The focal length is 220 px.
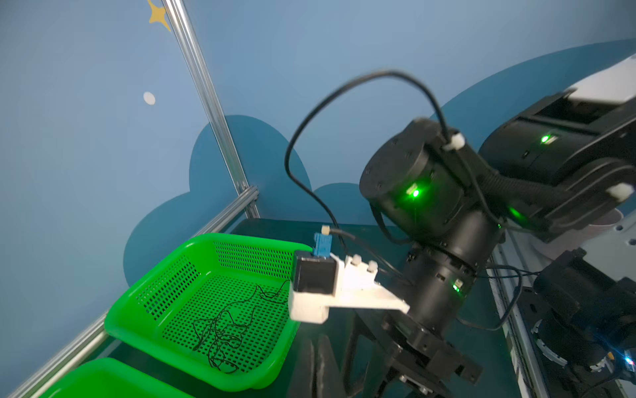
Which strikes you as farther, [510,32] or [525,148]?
[510,32]

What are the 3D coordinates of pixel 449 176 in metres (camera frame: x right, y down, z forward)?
(0.091, -0.024, 0.149)

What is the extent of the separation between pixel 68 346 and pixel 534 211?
2.158ft

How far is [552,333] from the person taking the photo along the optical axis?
30.8 cm

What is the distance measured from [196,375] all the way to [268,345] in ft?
0.44

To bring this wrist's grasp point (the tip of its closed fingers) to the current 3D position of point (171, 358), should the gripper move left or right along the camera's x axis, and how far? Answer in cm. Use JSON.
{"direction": "left", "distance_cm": 19.7}

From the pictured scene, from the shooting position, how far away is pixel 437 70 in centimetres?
45.6

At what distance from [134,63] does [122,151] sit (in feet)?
0.59

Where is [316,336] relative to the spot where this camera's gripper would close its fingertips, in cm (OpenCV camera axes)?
(0.6, 15.2, 30.6)

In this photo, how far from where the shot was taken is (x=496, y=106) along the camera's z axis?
0.46 meters

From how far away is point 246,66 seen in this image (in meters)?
0.57

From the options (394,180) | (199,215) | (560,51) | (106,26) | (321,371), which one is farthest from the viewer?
(199,215)

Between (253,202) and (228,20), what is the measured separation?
47.6 cm

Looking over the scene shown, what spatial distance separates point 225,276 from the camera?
552 mm

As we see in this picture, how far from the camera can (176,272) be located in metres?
0.51

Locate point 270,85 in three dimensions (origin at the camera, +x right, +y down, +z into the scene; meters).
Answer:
(-0.112, -0.317, 0.580)

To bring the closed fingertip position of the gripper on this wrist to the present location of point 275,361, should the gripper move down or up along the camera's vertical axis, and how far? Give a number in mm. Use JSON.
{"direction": "down", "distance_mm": 125}

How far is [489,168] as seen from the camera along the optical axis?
14.6cm

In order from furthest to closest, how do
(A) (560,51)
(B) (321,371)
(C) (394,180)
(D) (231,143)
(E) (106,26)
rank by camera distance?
1. (D) (231,143)
2. (E) (106,26)
3. (A) (560,51)
4. (C) (394,180)
5. (B) (321,371)

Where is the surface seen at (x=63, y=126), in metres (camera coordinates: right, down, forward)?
(-0.441, -0.150, 0.393)

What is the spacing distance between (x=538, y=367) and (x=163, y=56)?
90.5cm

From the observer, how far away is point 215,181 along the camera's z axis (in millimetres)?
698

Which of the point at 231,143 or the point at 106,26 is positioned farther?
the point at 231,143

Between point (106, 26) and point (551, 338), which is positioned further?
point (106, 26)

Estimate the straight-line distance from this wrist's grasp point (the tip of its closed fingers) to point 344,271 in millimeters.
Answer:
66

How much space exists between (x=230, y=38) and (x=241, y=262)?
1.698 feet

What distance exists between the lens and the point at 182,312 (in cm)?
48.6
